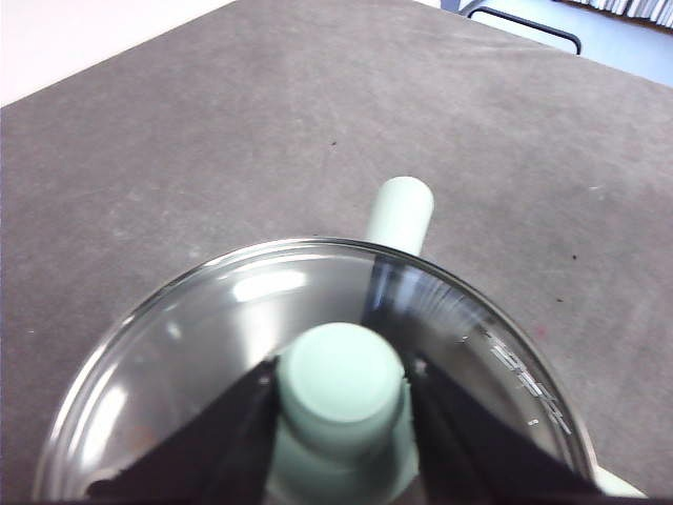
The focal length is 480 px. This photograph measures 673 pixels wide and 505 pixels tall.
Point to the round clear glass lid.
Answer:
(210, 348)

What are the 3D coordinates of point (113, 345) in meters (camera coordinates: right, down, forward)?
(-0.076, 0.031, 0.158)

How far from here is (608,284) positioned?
0.382 m

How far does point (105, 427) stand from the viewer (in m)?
0.147

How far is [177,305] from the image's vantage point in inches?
6.71

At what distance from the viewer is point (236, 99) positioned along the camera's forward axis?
0.509 metres

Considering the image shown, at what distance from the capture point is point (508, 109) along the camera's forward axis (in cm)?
53.9

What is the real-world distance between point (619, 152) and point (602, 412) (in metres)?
0.310

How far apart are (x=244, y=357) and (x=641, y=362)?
29.9 cm

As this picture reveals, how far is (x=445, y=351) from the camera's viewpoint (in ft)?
0.569

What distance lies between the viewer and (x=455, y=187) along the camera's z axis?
1.463 feet

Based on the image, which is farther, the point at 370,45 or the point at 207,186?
the point at 370,45

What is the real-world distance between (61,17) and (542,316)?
530mm

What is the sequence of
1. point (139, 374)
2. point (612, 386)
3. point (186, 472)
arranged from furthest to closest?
point (612, 386), point (139, 374), point (186, 472)

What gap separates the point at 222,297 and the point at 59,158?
341 millimetres

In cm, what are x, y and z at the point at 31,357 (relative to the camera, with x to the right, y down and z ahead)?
(-19.9, 6.6, 30.4)

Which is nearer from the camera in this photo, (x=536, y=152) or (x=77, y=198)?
(x=77, y=198)

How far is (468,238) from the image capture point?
1.325 feet
